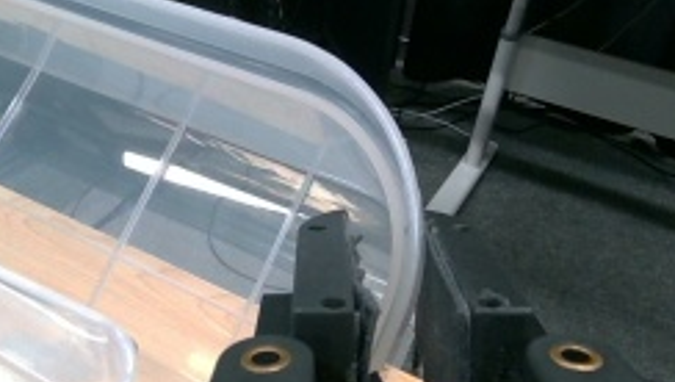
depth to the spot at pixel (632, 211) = 155.6 centimeters
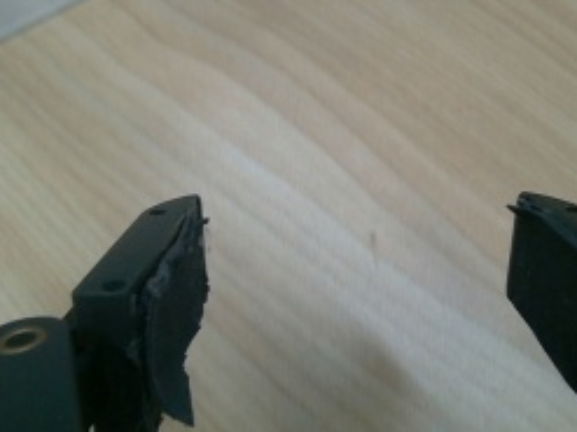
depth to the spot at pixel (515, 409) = 13.3 centimeters
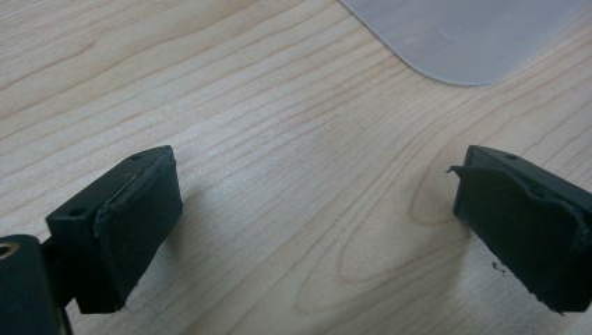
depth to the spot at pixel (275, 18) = 13.0 centimeters
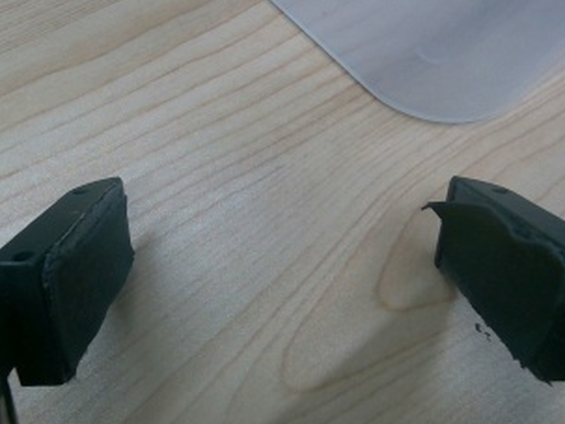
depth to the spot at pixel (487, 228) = 8.1 centimeters
